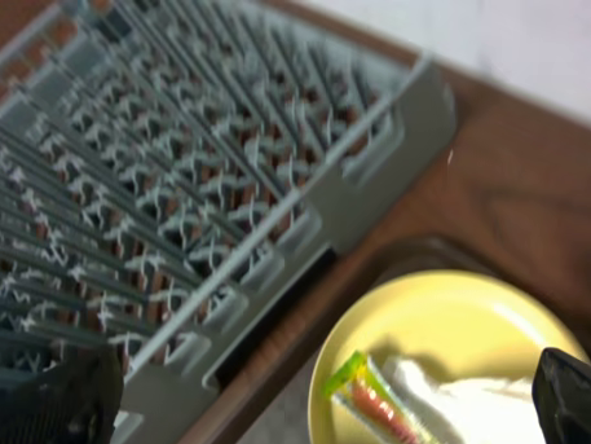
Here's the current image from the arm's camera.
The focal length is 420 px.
Find the left/right offset of the yellow plate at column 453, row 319 relative to the tips of the gripper.

Approximately 95 millimetres to the right.

Find the left/right offset of the grey dish rack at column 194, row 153 relative to the tips of the gripper.

Approximately 138 millimetres to the left.

remaining gripper advance to the yellow plate?

183 millimetres forward.

Report the distance the grey dish rack lies ahead of the fingertips along the gripper's heading.

367 millimetres forward.

